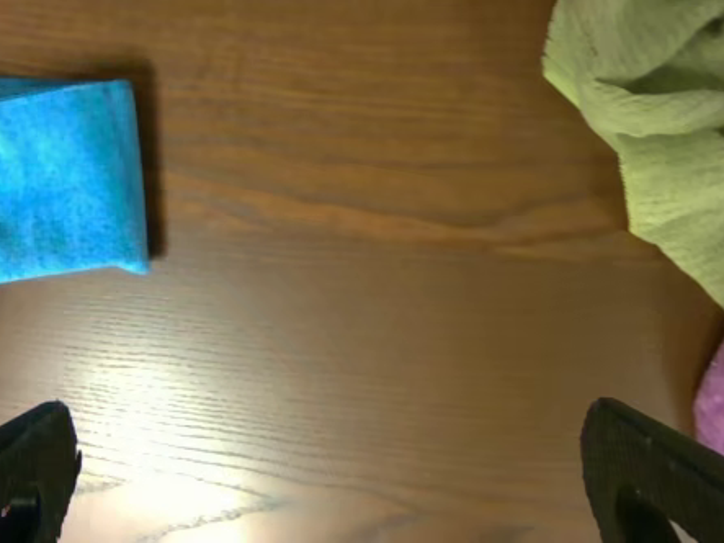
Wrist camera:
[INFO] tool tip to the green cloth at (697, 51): 31.7cm
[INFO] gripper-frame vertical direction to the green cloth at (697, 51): up
